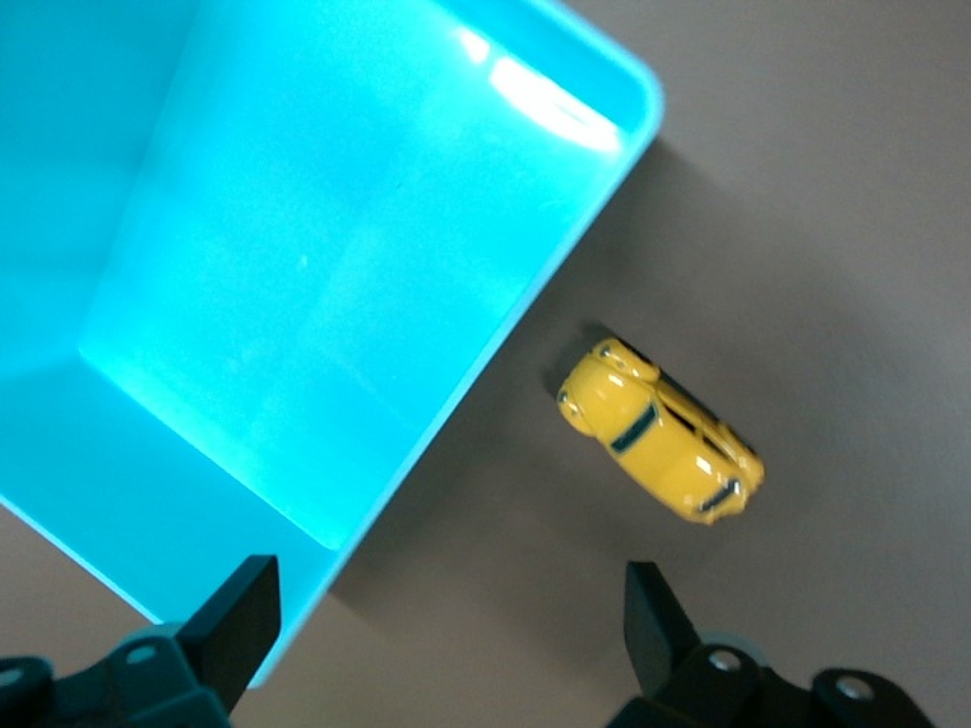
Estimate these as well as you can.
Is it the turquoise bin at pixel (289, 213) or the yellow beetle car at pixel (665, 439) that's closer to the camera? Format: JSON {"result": "yellow beetle car"}
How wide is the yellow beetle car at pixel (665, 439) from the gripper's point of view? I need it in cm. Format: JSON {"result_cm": 5.0}
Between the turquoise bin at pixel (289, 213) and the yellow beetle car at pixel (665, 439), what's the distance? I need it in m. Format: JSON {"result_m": 0.229}
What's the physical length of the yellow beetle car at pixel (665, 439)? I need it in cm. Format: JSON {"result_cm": 10.4}
